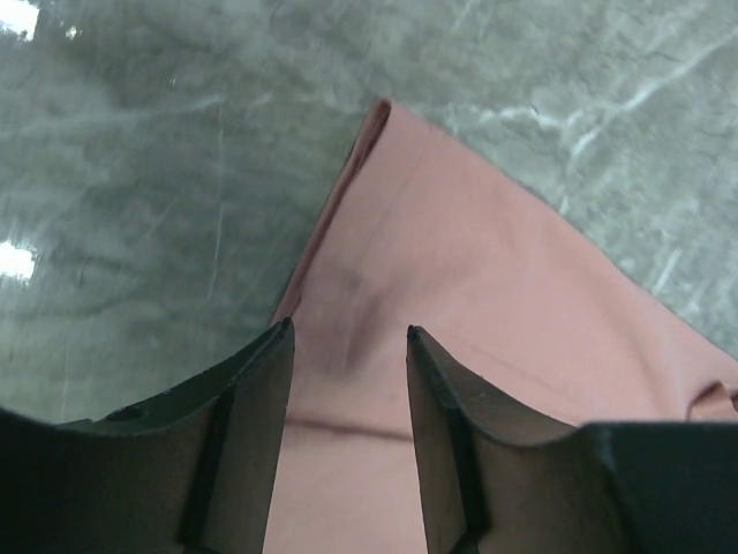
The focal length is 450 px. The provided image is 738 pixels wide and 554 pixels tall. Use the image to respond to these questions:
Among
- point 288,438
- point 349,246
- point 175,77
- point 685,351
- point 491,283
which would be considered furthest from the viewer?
point 685,351

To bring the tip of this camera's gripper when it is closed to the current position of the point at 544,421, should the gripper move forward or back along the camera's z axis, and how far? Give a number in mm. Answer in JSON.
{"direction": "back", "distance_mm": 76}

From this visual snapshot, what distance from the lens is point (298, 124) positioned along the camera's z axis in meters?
0.155

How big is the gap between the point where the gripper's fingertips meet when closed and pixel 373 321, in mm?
53

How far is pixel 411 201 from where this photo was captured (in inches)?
7.37

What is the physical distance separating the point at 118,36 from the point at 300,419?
158mm

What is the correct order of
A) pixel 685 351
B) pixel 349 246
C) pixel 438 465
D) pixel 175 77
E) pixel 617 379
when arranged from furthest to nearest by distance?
pixel 685 351 > pixel 617 379 > pixel 349 246 > pixel 175 77 > pixel 438 465

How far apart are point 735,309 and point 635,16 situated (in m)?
0.300

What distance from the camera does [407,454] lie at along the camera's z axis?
0.248 m

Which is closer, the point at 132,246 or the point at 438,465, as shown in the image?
the point at 438,465

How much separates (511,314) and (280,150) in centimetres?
15.0

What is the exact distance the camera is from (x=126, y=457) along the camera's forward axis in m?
0.049

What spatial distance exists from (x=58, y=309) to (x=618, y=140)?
260 millimetres

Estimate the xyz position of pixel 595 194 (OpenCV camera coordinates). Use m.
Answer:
(0.123, -0.046, 0.241)

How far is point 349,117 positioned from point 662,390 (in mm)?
357

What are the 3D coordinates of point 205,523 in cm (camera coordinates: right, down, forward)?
(-2.7, 4.0, 7.4)

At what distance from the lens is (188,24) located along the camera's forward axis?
12.9cm

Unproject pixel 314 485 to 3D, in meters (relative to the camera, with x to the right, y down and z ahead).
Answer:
(-0.027, 0.103, 0.225)

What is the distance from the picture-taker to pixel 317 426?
0.689ft

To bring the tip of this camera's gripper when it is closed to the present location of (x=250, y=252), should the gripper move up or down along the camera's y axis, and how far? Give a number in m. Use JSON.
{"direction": "up", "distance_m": 0.028}

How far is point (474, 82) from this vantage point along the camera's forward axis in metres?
0.180

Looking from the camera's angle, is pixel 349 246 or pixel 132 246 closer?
pixel 132 246

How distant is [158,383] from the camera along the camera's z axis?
167mm

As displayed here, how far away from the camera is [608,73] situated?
0.696 feet

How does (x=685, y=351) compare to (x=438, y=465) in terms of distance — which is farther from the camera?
(x=685, y=351)

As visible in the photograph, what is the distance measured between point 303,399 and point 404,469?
0.284 feet

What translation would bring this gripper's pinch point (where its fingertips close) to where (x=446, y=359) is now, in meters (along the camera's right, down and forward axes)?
(0.025, 0.002, -0.038)
